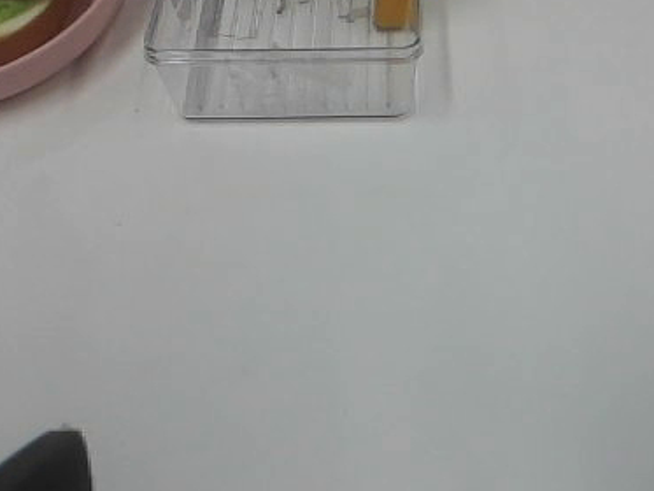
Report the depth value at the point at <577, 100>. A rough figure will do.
Around 0.45 metres
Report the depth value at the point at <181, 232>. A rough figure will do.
Around 0.42 metres
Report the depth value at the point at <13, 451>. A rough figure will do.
Around 0.36 metres
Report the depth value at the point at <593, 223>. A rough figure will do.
Around 0.40 metres
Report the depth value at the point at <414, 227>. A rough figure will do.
Around 0.41 metres
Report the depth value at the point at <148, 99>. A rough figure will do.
Around 0.47 metres
